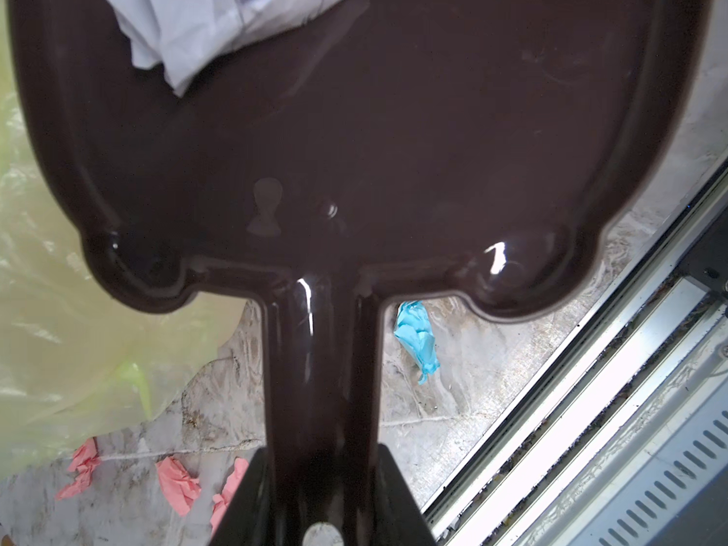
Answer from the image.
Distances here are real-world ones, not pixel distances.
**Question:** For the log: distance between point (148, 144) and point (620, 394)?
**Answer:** Looks like 15.8 in.

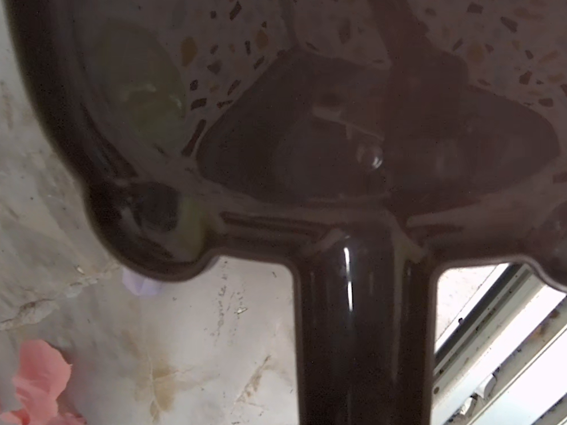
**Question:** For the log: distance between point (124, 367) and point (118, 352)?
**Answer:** Looks like 0.4 in.

